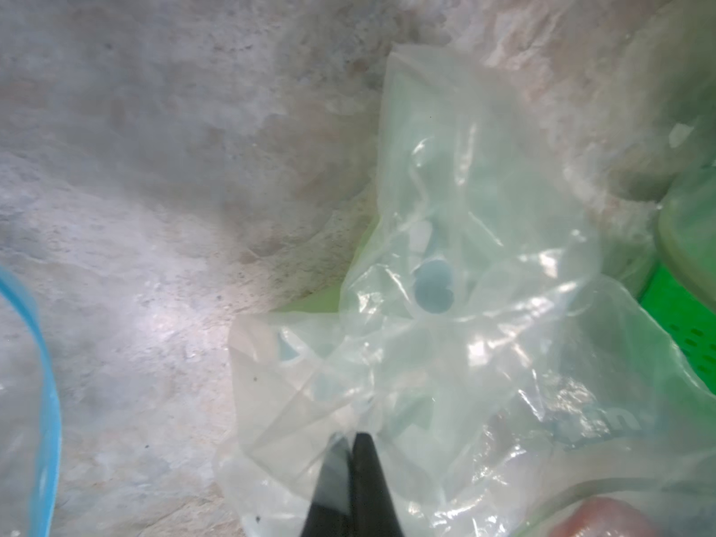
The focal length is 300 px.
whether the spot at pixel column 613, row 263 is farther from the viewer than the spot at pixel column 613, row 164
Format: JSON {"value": true}
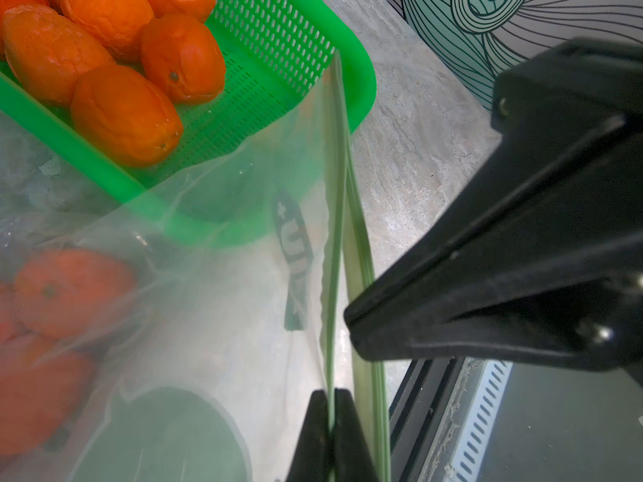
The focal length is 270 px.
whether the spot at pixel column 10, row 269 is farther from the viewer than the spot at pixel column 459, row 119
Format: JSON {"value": false}
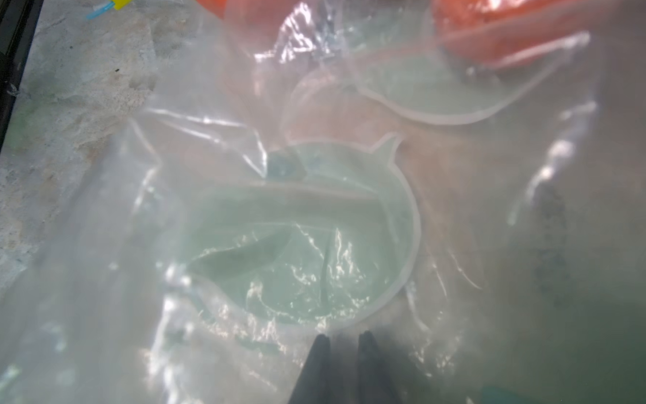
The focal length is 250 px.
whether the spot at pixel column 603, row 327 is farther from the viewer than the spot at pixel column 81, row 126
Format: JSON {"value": false}
